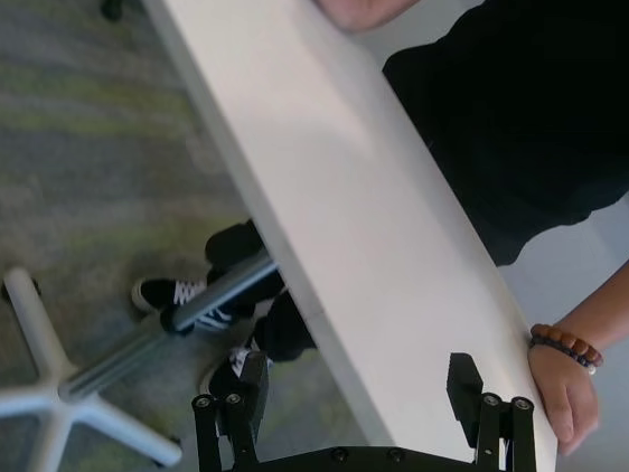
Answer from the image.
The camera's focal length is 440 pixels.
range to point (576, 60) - 0.46 m
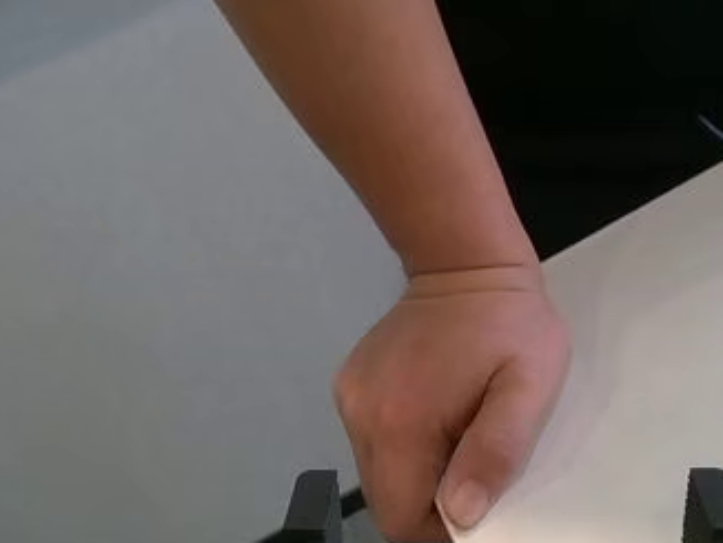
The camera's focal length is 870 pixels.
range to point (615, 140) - 0.49 m
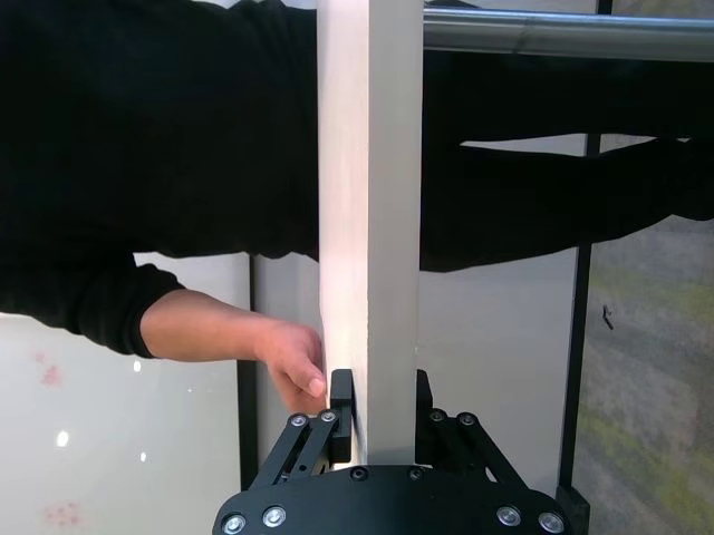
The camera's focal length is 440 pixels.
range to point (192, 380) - 1.24 m
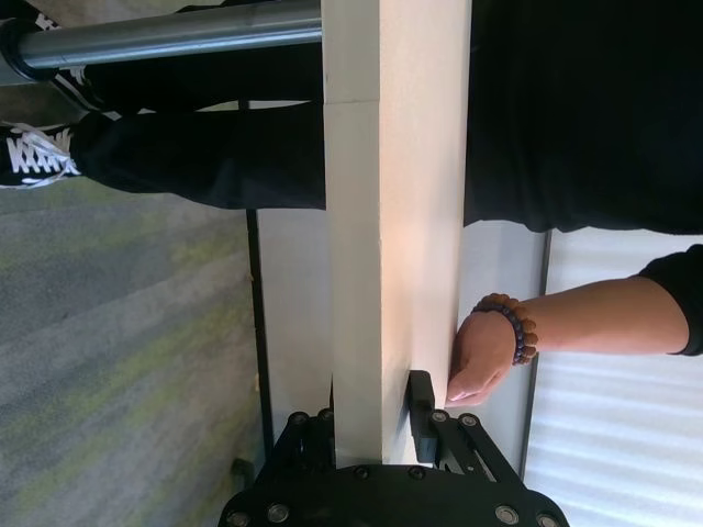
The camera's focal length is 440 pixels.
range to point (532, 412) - 1.39 m
